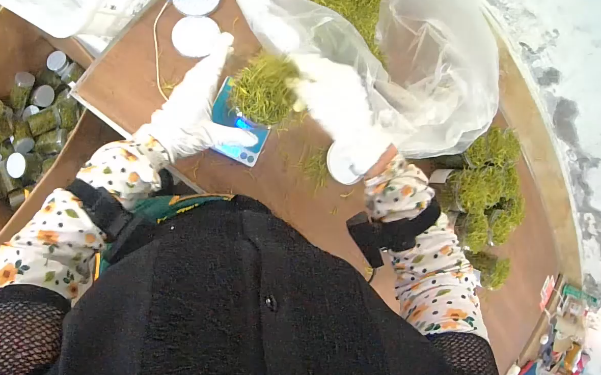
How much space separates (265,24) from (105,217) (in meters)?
0.378

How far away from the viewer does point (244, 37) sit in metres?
0.517

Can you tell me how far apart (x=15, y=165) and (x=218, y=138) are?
848 millimetres

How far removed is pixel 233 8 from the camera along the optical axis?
497 millimetres

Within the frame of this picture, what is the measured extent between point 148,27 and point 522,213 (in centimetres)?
91.3

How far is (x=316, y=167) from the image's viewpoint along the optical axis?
569 millimetres

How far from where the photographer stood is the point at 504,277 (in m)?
0.634

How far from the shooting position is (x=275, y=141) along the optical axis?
0.540 m

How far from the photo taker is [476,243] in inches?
22.70

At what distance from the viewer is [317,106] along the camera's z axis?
0.337 metres

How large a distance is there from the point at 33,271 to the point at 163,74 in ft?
1.245

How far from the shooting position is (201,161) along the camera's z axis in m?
0.498

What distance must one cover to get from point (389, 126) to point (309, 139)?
0.148 m

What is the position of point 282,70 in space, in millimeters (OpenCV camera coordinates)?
(-16, -130, 335)

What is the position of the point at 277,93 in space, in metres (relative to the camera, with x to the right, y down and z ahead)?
(-0.025, -0.117, 0.378)

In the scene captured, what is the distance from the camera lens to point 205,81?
34.7cm

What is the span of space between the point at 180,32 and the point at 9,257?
434 mm

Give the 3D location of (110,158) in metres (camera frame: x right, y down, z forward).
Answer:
(-0.197, -0.033, 0.284)
